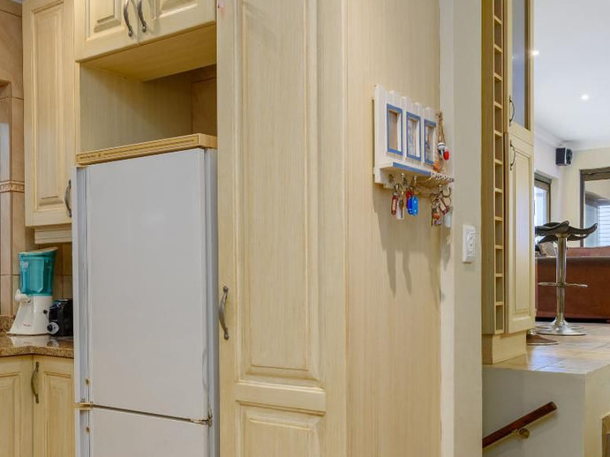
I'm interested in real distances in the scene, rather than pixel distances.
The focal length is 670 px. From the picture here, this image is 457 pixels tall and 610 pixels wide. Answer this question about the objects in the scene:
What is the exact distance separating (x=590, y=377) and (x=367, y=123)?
1.63m

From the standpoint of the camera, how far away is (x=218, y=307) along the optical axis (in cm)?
203

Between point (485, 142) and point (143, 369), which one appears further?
point (485, 142)

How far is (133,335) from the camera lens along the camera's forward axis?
2217 mm

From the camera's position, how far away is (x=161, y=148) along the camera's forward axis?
2208 mm

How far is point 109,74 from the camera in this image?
281 centimetres

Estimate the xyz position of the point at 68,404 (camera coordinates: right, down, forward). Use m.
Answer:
(-0.89, 0.67, 2.56)

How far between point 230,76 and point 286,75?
0.22 meters

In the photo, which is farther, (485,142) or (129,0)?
(485,142)

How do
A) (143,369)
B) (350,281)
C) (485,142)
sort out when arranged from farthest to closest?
(485,142)
(143,369)
(350,281)

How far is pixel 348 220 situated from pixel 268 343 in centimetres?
43

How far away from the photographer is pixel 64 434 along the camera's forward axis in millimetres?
2573

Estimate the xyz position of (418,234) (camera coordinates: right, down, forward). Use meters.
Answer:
(0.36, 0.02, 2.08)

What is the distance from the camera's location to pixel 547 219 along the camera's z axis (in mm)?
9872

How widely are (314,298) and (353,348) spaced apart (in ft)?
0.56

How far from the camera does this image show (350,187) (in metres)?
1.79

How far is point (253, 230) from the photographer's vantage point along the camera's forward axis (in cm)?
197

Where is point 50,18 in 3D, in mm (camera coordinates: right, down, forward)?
(-1116, -911, 3208)

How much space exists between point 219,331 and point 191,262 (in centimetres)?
23

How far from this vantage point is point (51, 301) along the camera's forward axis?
3.16m

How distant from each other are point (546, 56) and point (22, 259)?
503cm

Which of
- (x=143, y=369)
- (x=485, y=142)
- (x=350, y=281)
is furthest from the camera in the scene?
(x=485, y=142)
